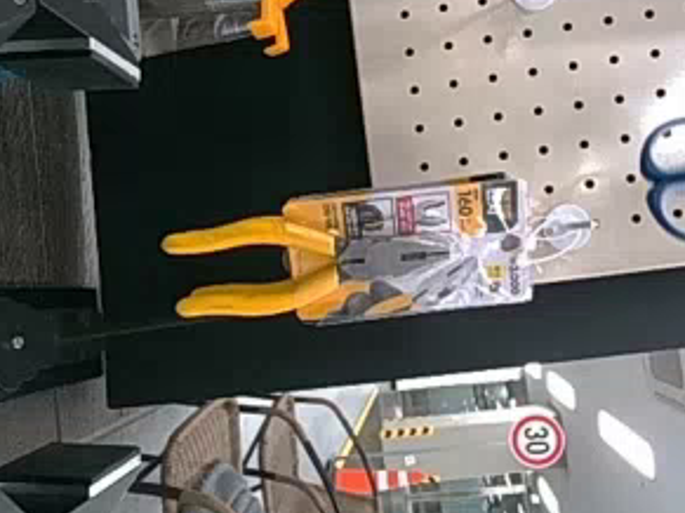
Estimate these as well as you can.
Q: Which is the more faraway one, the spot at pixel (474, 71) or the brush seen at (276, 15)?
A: the spot at pixel (474, 71)
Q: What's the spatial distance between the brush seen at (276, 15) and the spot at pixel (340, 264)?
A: 0.160m
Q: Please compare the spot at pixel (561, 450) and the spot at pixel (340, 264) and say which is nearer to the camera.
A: the spot at pixel (340, 264)
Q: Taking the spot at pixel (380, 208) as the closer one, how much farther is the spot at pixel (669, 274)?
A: 0.107m
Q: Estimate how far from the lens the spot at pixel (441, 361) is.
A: 0.418m
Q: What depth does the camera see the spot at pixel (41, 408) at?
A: 0.441m
